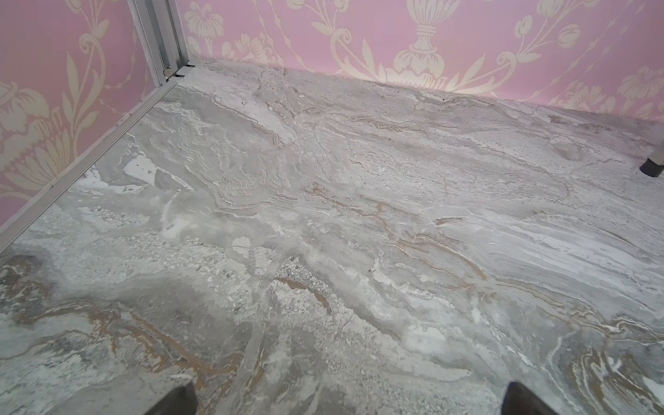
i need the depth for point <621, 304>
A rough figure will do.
19 cm
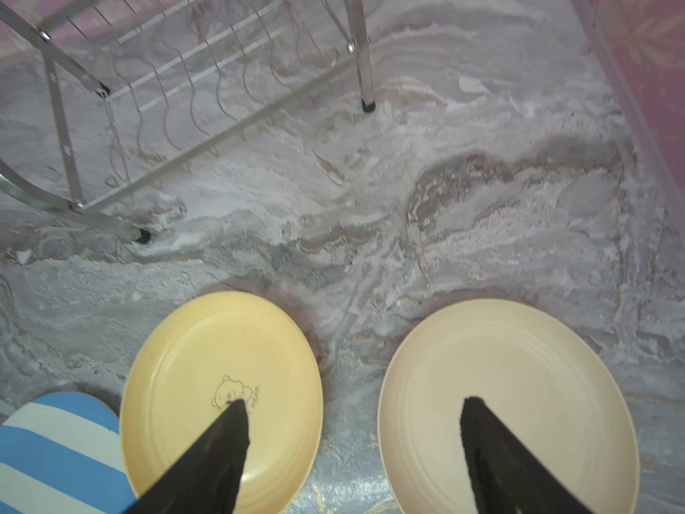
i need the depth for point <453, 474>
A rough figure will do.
26 cm
